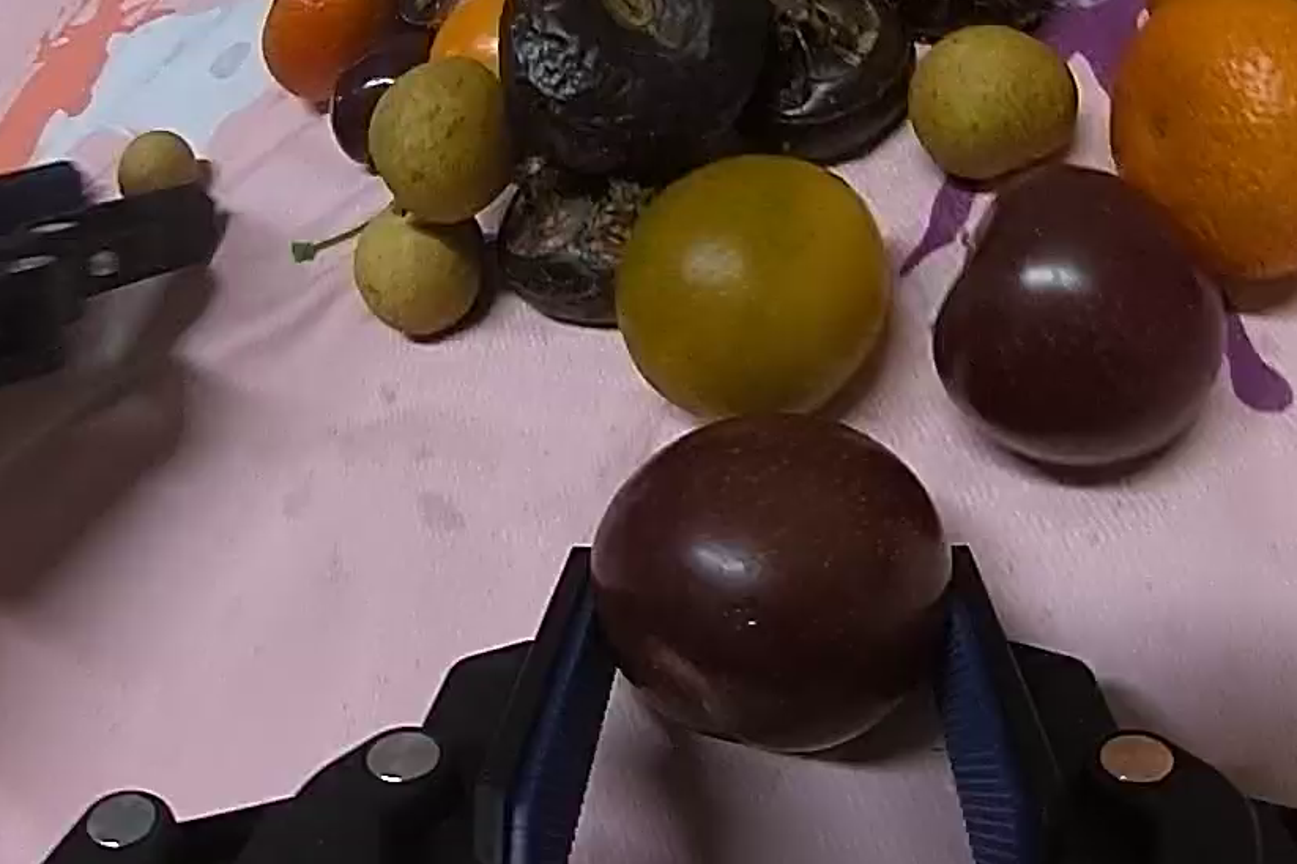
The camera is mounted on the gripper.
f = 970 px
In the camera's frame, what displacement brings the yellow-green fruit at (754,286) to where the dark purple plum at (772,577) is? Give left/right, up/down and forward/back. Right by 3 mm, down by 31 mm, back by 32 mm.
In the robot's view, is the dark purple plum narrower than 70 mm? Yes or no? Yes.
